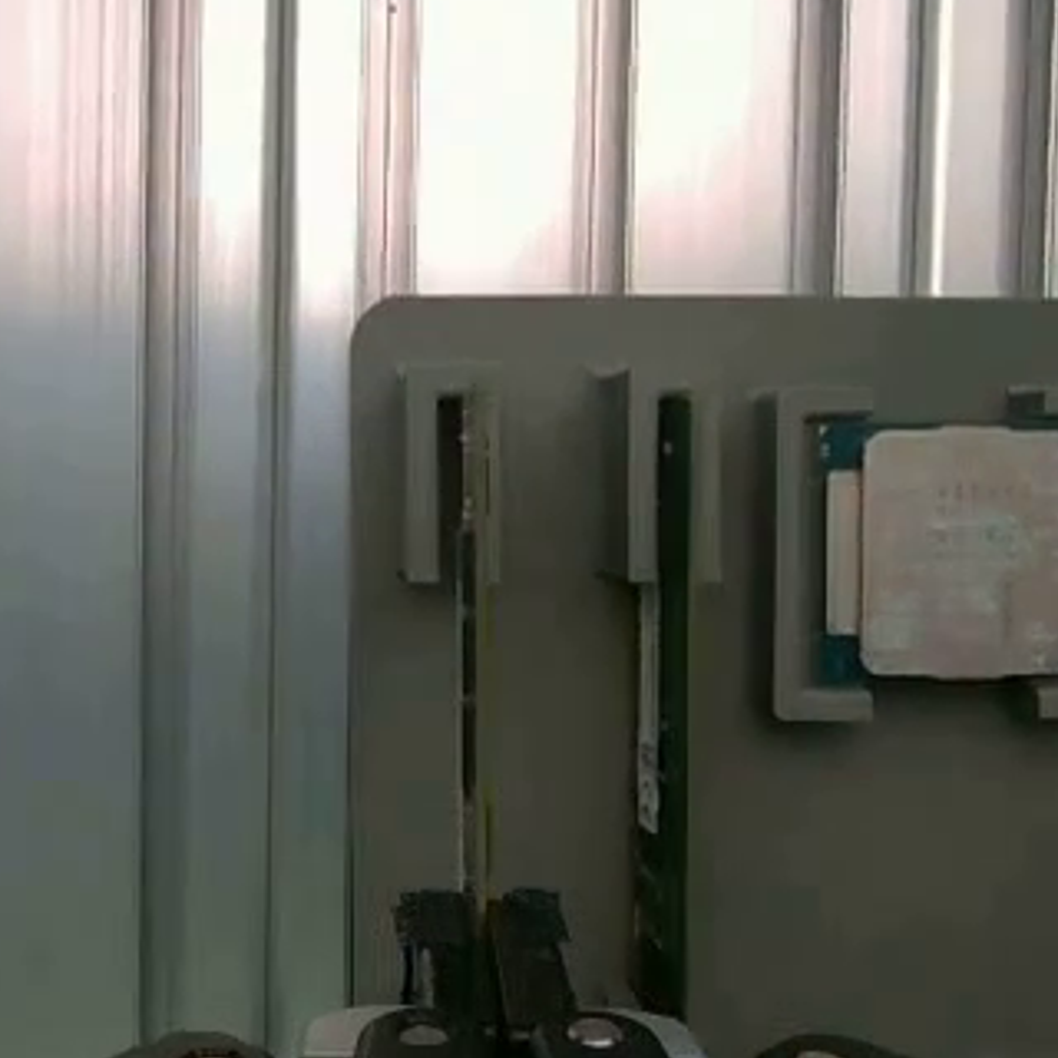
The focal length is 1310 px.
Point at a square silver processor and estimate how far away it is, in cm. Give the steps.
Location: (980, 533)
Edges: (978, 428), (978, 679)
Apparent size = 679 − 428 = 251 px
Real size ≈ 4.3 cm
Depth = focal length × real size / apparent size = 1310 × 4.3 / 251 = 22.4 cm
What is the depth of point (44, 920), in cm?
24.3
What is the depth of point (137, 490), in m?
0.241
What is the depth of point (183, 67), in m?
0.241
